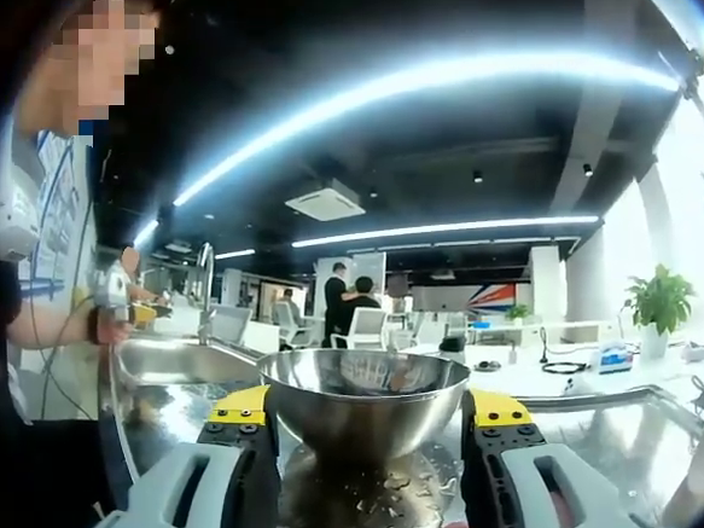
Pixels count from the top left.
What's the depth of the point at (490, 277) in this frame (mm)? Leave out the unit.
4864
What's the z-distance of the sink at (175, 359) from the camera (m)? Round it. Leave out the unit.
0.63
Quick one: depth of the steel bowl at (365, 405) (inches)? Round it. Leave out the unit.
5
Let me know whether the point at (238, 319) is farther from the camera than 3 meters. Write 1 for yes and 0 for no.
0
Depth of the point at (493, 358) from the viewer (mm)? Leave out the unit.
892
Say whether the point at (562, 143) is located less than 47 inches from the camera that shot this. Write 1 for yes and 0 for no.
0
